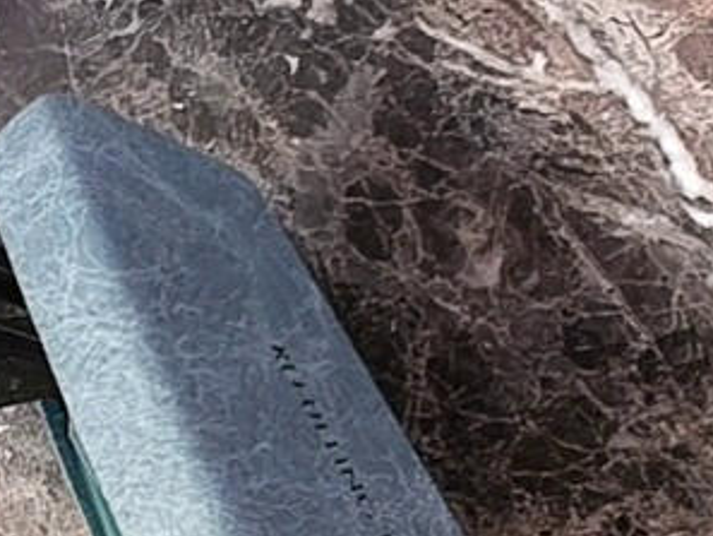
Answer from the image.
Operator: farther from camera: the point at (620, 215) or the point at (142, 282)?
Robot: the point at (620, 215)
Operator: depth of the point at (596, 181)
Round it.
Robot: 0.17 m
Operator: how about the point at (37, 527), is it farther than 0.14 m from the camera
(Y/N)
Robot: Y
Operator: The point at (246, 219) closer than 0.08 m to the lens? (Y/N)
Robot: N
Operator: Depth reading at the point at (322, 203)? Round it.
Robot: 0.19 m
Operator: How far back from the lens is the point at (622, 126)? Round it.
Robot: 0.17 m
